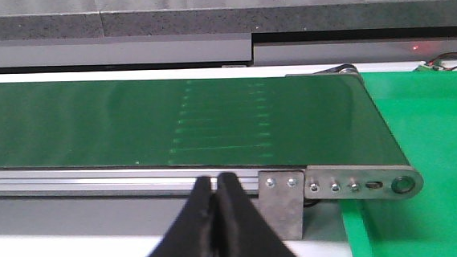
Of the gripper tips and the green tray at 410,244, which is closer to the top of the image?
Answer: the gripper tips
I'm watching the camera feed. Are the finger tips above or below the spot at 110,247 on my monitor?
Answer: above
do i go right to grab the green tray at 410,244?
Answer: yes
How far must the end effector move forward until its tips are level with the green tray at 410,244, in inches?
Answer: 5.9
